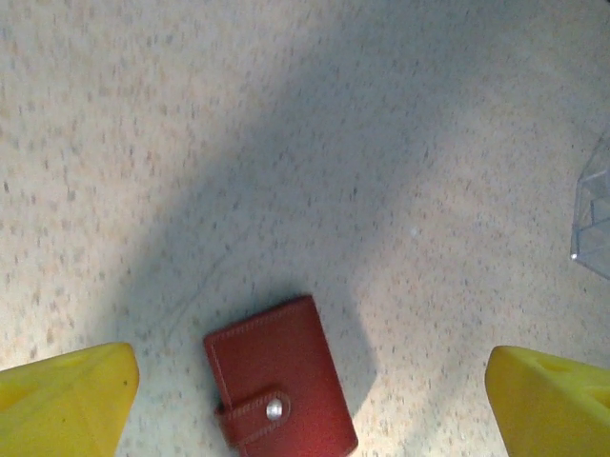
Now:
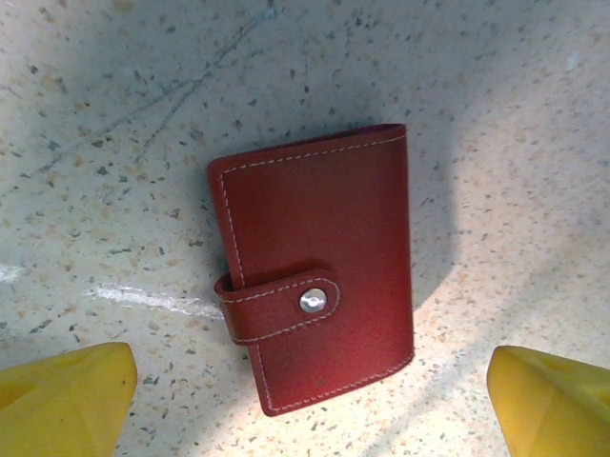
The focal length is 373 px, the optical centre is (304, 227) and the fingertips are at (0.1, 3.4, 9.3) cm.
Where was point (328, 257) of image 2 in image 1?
[280, 380]
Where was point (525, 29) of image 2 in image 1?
[376, 222]
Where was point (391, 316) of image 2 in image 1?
[333, 416]
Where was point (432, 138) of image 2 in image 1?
[335, 295]
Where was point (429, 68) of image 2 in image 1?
[323, 257]
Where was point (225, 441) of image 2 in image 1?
out of view
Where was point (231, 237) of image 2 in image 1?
[220, 378]
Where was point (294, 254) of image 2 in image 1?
[259, 381]
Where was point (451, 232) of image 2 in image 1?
[367, 350]
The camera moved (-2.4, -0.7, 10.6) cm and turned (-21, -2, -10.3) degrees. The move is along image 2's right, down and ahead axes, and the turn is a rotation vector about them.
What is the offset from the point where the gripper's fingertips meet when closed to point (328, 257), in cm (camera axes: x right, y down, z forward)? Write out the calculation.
Match in image 1: (280, 380)
Lens distortion: small
Without the rotation = (280, 380) rotated by (21, 2, 10.3) degrees = (281, 231)
Parallax in x = 281 - 328 = -47 px
Pixels from centre = 281 - 304 = -23 px
Depth = (focal length * move right - pixels from centre * move ahead) / parallax = (373 * (-2.4) - (-23) * 10.6) / (-47) = (-895.2 - (-243.8)) / (-47) = -651.4 / (-47) = 13.9 cm
Right of the camera = (x - centre x) * depth / focal length = (328 - 304) * 13.9 / 373 = 0.9 cm
Down from the camera = (y - centre y) * depth / focal length = (257 - 227) * 13.9 / 373 = 1.1 cm
Offset = (right, down, depth) - fingertips = (0.9, 1.1, 13.9) - (0.1, 3.4, 9.3) = (0.8, -2.3, 4.6) cm
Between the fingers? no
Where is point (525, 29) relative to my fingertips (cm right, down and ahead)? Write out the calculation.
Match in image 1: (376, 222)
Lens distortion: small
Without the rotation = (376, 222) rotated by (21, 2, 10.3) degrees = (408, 94)
Parallax in x = 408 - 525 = -117 px
Pixels from centre = 408 - 304 = 104 px
Depth = (focal length * move right - pixels from centre * move ahead) / parallax = (373 * (-2.4) - 104 * 10.6) / (-117) = (-895.2 - 1102.4) / (-117) = -1997.6 / (-117) = 17.1 cm
Right of the camera: about 10.3 cm
Down from the camera: about -9.3 cm
Offset = (right, down, depth) - fingertips = (10.3, -9.3, 17.1) - (0.1, 3.4, 9.3) = (10.2, -12.7, 7.8) cm
Between the fingers? no
